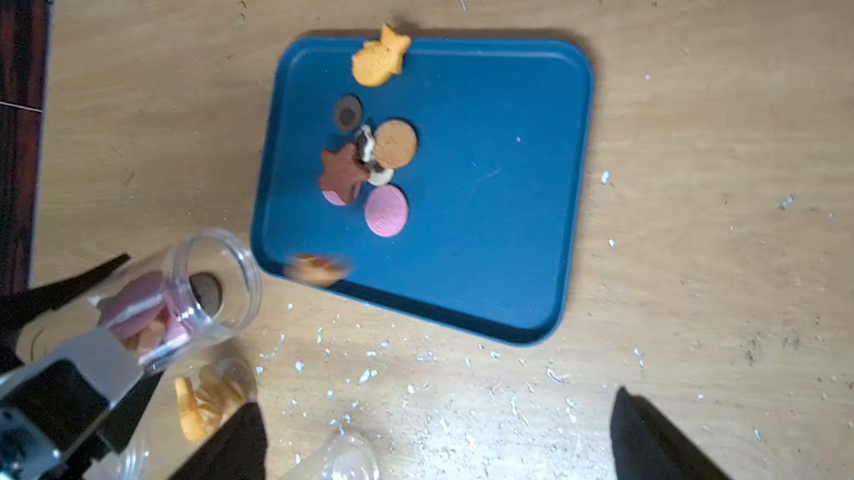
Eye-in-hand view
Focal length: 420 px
Q: Does the blue tray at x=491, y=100 sit on the left-hand side of the gripper in this picture?
a) No
b) Yes
A: a) No
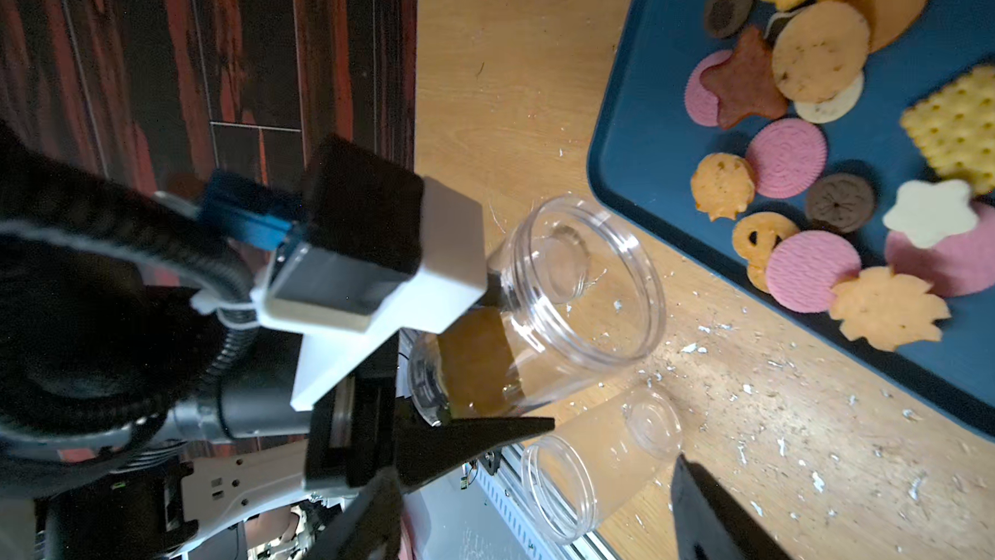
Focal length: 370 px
Q: Does the blue tray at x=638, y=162 sit on the left-hand side of the gripper in this picture?
a) No
b) Yes
A: a) No
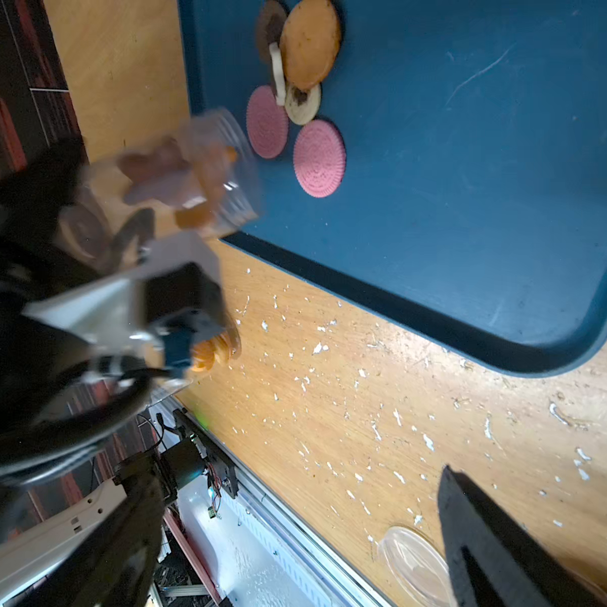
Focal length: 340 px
Q: Does the blue tray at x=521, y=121 sit on the left-hand side of the gripper in this picture?
a) Yes
b) No
A: b) No
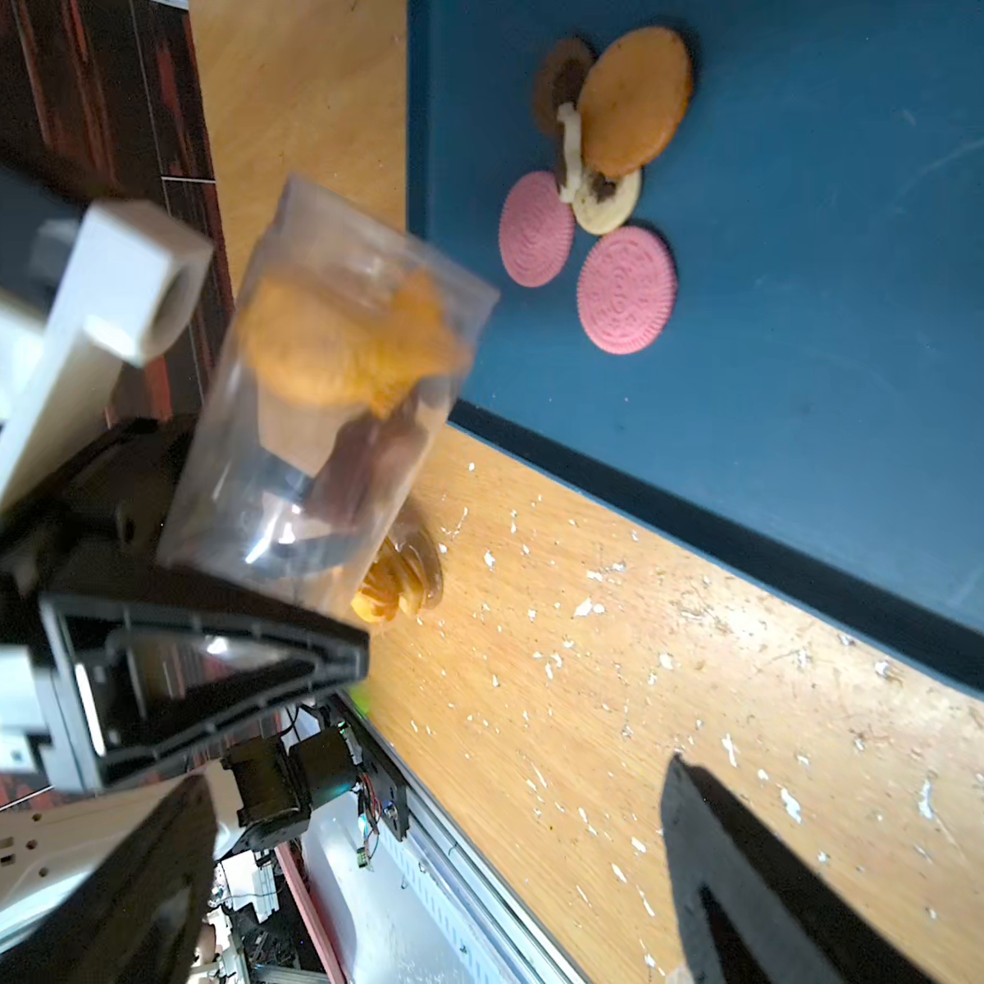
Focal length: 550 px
Q: Does the orange cookie at x=633, y=100 sit on the left-hand side of the gripper in this picture?
a) Yes
b) No
A: b) No
